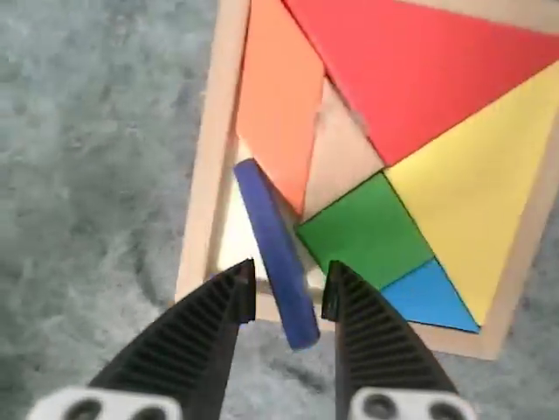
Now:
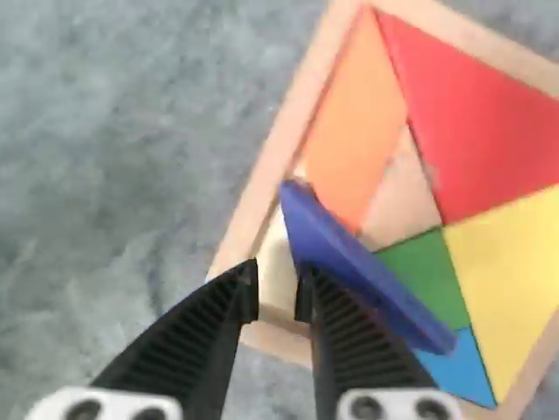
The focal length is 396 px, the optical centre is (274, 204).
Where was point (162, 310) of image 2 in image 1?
[155, 296]
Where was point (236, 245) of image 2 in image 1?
[199, 226]
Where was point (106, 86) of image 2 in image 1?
[52, 108]
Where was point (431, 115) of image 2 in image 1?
[351, 64]
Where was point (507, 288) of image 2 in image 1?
[463, 213]
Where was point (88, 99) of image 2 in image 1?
[41, 124]
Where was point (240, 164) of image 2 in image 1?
[187, 152]
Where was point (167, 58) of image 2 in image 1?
[97, 70]
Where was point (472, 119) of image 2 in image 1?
[391, 58]
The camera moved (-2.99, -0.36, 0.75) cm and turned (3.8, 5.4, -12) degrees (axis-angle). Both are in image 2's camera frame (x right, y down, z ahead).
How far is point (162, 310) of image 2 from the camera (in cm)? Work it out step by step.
In image 1: (155, 296)
Lens distortion: small
Without the rotation = (155, 296) rotated by (-3.8, -5.4, 12) degrees = (90, 295)
Disparity in x = 90 − 162 = -72 px
Pixels from centre = 90 − 274 = -184 px
Depth = (focal length × move right − pixels from centre × move ahead) ÷ disparity = (396 × (-2.99) − (-184) × 0.75) ÷ (-72) = (-1184.04 − (-138)) ÷ (-72) = -1046.04 ÷ (-72) = 14.5 cm
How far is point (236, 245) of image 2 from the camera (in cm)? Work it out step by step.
In image 1: (199, 226)
Lens distortion: small
Without the rotation = (199, 226) rotated by (-3.8, -5.4, 12) degrees = (153, 233)
Disparity in x = 153 − 236 = -83 px
Pixels from centre = 153 − 274 = -121 px
Depth = (focal length × move right − pixels from centre × move ahead) ÷ disparity = (396 × (-2.99) − (-121) × 0.75) ÷ (-83) = (-1184.04 − (-90.75)) ÷ (-83) = -1093.29 ÷ (-83) = 13.2 cm
